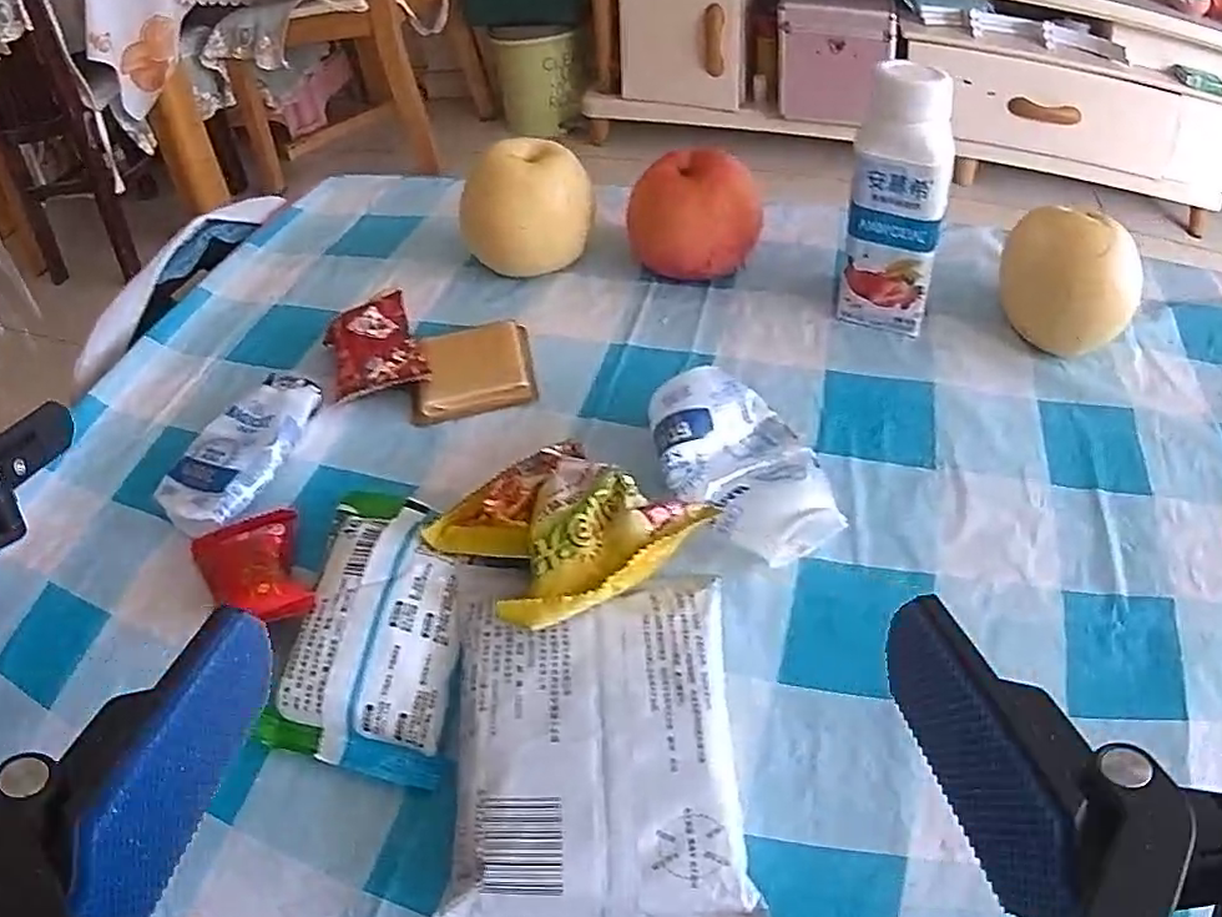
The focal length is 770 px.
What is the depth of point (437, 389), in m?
0.37
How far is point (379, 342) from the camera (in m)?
0.38
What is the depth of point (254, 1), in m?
1.35
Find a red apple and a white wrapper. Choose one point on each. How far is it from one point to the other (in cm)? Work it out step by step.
Red apple: at (693, 208), depth ≈ 39.2 cm
White wrapper: at (596, 822), depth ≈ 20.0 cm
Difference across the image ≈ 22.9 cm
Depth difference = 39.2 − 20.0 = 19.2 cm
Total distance = √(difference across the image² + depth difference²) = √(22.9² + 19.2²) = 29.9 cm
